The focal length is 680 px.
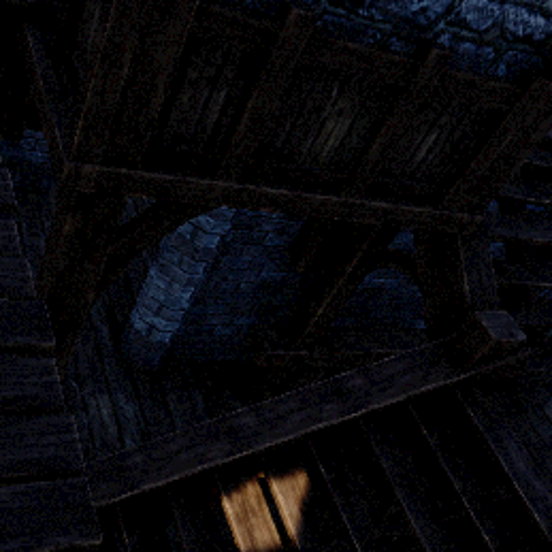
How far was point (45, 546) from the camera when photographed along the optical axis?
194 centimetres

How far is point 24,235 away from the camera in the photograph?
353 inches

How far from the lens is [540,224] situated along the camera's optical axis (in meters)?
7.03

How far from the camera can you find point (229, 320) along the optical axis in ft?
27.1

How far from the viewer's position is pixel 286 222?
7.38m

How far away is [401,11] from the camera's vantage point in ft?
13.8

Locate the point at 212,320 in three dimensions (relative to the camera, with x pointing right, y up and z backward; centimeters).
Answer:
(-80, -59, -812)

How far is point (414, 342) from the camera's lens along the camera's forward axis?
357 inches

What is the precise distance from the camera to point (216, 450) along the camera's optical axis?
4.99 metres

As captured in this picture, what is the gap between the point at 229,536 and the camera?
700 centimetres
